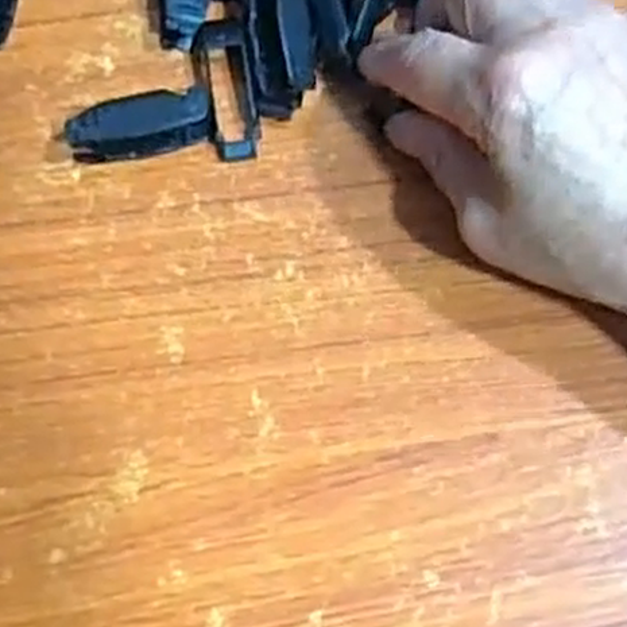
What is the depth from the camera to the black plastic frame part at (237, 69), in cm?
36.9
